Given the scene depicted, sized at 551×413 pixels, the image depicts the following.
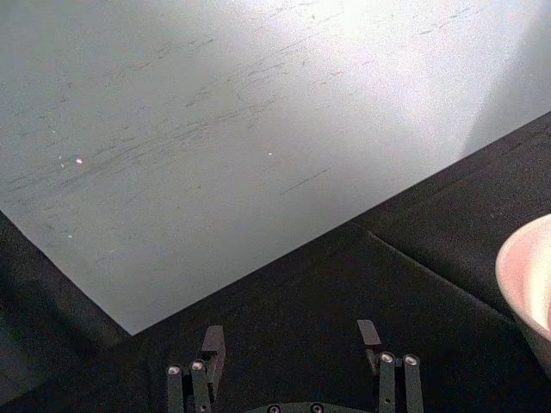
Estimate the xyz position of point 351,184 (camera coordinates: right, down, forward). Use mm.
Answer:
(174, -39, 791)

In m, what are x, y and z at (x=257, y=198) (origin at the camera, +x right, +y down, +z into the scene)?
(-0.040, -0.006, 0.723)

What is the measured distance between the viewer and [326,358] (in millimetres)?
288

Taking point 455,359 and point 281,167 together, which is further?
point 281,167

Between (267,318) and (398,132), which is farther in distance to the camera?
(398,132)

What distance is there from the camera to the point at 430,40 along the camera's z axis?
744 millimetres

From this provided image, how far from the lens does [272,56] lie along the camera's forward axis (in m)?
0.65

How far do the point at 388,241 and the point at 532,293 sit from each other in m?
0.17

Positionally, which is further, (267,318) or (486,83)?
(486,83)

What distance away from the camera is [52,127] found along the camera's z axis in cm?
56.5

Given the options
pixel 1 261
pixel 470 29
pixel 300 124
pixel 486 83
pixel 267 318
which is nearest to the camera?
pixel 267 318

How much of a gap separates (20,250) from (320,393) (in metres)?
0.51

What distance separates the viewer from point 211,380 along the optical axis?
143 millimetres

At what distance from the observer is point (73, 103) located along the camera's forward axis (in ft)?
1.85

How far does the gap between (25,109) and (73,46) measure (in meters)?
0.13

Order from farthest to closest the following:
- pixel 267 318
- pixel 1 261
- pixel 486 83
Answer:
pixel 486 83 > pixel 1 261 > pixel 267 318

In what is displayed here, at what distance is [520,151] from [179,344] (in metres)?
0.49

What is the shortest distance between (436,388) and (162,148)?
1.839 ft

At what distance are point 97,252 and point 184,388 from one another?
0.59 m

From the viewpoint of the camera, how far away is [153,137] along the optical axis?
62.0cm

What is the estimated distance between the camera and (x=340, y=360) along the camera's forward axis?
28.2 centimetres

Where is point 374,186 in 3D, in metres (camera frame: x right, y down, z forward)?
(0.233, -0.036, 0.814)

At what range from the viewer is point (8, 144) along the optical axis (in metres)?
0.55
